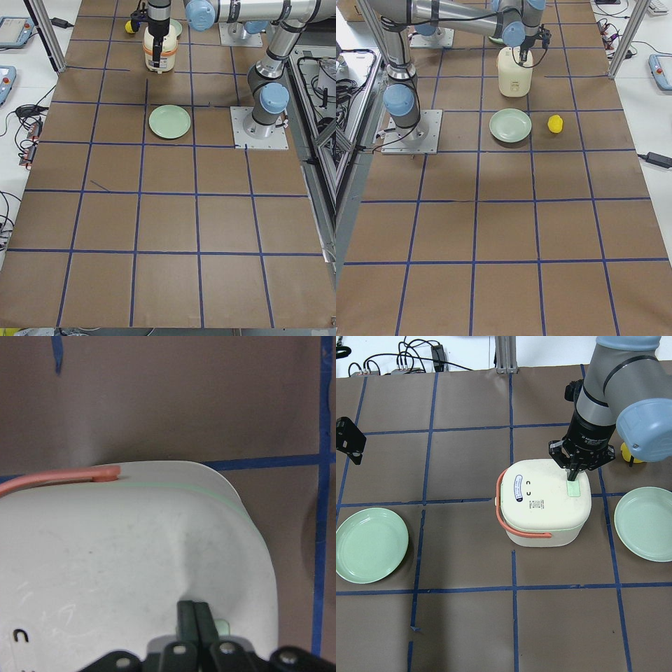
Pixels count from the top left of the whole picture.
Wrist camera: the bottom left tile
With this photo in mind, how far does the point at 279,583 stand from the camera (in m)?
0.339

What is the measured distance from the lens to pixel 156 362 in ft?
0.976

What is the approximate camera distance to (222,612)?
155 millimetres

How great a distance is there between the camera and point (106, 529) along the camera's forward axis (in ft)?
0.493

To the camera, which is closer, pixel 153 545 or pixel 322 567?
pixel 153 545

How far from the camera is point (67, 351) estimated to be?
1.000 feet

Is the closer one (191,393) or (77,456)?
(191,393)

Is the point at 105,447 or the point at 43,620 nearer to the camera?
the point at 43,620

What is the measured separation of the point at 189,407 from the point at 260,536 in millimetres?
182

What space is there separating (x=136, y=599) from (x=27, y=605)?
5.4 cm

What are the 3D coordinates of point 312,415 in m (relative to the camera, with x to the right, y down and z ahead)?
(0.132, -0.081, 0.291)

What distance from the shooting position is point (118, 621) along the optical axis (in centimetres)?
15.8

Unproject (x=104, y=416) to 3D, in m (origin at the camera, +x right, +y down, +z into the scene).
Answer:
(-0.062, -0.086, 0.316)

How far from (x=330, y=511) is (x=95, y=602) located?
25.1 centimetres

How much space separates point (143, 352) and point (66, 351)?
7.4 centimetres

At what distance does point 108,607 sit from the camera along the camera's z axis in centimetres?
15.7

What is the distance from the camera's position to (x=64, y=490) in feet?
0.531
